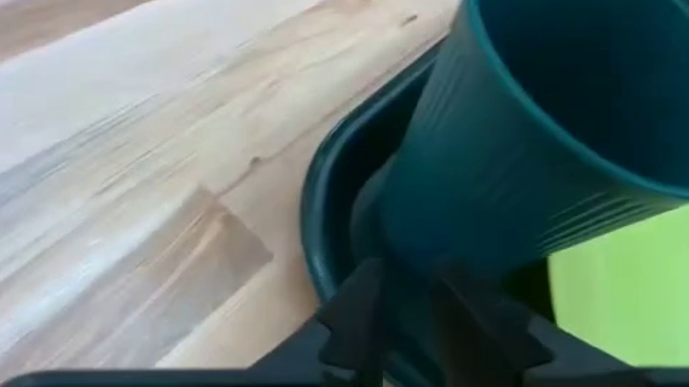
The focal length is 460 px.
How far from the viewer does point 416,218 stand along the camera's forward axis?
5.90 inches

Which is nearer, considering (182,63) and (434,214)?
(434,214)

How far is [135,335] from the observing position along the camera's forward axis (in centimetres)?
15.6

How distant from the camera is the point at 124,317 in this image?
0.157m

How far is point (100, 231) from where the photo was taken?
0.169m

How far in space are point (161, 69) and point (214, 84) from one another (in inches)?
0.92

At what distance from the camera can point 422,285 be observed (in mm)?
177

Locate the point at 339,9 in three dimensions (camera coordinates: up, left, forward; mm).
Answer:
(102, 3, 256)

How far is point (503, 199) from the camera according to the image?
11.2 cm

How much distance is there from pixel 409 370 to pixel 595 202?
89mm

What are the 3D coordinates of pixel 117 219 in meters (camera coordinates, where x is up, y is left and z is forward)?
(-0.010, 0.083, 0.172)

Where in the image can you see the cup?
[574, 123]

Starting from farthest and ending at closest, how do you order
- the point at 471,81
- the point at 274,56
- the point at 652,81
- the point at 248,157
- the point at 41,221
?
the point at 274,56 > the point at 248,157 > the point at 41,221 > the point at 652,81 > the point at 471,81

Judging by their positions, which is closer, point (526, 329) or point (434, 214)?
point (526, 329)

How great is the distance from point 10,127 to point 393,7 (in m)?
0.197

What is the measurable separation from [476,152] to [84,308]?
13.6 cm

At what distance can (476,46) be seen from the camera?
0.096 metres

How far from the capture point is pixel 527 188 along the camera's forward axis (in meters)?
0.104
